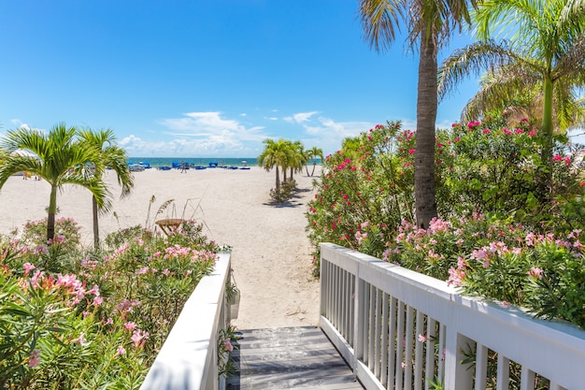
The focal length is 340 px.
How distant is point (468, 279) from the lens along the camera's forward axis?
1.70 m

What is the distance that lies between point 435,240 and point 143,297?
222 cm

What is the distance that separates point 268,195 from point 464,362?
21.8 m

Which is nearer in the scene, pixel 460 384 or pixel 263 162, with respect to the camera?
pixel 460 384

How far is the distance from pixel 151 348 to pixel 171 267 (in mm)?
615

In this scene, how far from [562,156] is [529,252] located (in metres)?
3.58

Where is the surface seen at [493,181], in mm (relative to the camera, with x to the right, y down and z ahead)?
(2570, -167, 4324)

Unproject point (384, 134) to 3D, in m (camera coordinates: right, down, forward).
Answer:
(1.53, -1.01, 5.62)

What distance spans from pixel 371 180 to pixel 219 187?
22.4 meters

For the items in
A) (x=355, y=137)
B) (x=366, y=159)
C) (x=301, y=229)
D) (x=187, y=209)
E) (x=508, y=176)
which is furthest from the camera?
(x=355, y=137)

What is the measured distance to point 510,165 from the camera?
433 cm

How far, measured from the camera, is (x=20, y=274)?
217 centimetres

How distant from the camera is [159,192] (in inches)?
996

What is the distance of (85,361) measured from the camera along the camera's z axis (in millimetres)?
1335

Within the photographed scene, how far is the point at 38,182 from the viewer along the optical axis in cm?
2906

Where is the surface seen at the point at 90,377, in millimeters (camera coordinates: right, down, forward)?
(-778, 701, 1304)

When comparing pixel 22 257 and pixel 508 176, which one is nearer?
pixel 22 257

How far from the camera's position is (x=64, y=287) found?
139cm

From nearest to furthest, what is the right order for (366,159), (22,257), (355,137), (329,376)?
(22,257)
(329,376)
(366,159)
(355,137)

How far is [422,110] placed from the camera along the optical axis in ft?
13.0

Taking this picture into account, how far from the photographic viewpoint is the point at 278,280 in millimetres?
8609

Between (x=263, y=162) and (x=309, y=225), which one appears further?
(x=263, y=162)

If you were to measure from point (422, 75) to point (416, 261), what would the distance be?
236cm
